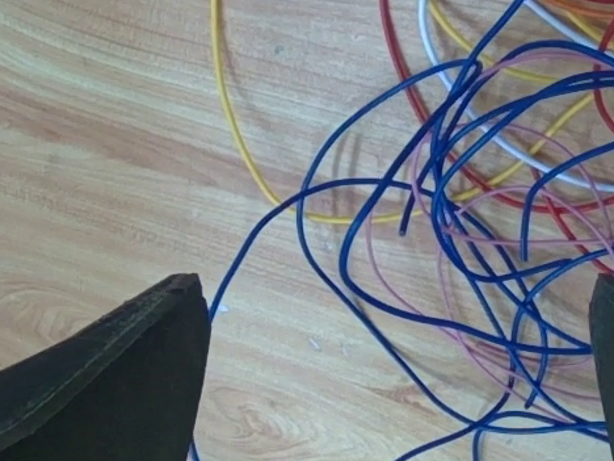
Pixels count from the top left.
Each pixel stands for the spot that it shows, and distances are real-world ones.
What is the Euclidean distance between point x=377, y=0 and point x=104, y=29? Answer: Around 9.3 cm.
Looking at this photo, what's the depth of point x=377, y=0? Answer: Maybe 23.2 cm.
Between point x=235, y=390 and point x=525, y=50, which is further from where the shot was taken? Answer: Point x=235, y=390 is more distant.
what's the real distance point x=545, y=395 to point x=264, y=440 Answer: My estimate is 11.6 cm.
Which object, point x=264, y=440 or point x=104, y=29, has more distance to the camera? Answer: The more distant is point x=264, y=440.
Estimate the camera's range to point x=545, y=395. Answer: Its depth is about 26.1 cm.
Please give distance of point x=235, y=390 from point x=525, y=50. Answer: It comes to 17.6 cm.
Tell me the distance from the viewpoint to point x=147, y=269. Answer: It's 31.3 cm away.
